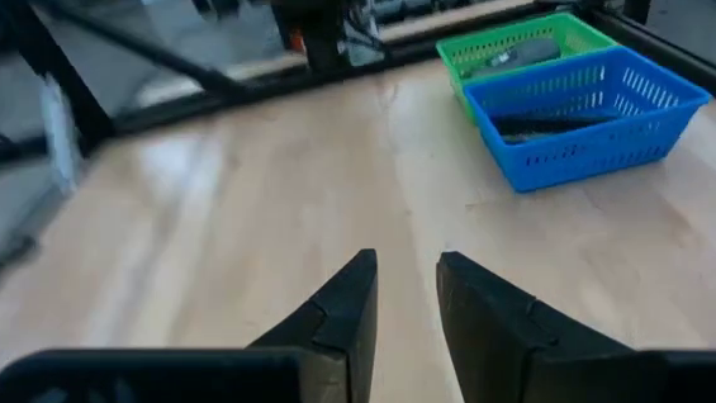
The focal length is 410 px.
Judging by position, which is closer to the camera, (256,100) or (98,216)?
(98,216)

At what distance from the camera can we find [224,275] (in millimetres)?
350

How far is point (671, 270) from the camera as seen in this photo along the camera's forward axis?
0.860ft

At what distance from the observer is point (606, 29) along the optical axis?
0.507 meters

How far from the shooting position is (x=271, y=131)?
0.528 m

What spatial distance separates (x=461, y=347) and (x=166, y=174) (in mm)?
494

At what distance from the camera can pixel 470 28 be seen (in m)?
0.587

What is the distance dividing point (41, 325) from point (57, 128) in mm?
303

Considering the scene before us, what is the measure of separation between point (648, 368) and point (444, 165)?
363 mm

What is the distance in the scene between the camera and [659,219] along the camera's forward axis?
0.954ft

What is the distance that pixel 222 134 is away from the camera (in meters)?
0.552

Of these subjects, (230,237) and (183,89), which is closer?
(230,237)

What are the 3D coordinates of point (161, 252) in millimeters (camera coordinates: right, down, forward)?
(-187, 49, 394)

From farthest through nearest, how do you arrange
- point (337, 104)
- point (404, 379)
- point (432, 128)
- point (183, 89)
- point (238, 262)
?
1. point (183, 89)
2. point (337, 104)
3. point (432, 128)
4. point (238, 262)
5. point (404, 379)

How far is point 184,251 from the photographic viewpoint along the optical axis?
0.386 meters

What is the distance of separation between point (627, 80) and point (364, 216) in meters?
0.264

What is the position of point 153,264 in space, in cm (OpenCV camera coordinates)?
(-18.9, 5.8, 38.4)

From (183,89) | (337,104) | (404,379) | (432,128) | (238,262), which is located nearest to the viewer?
(404,379)

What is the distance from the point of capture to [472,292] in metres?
0.079

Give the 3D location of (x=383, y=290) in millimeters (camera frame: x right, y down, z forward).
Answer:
(19, 65, 302)

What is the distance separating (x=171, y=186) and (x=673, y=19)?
103.27 inches

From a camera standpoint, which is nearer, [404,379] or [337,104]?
[404,379]

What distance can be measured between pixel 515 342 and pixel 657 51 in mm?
504
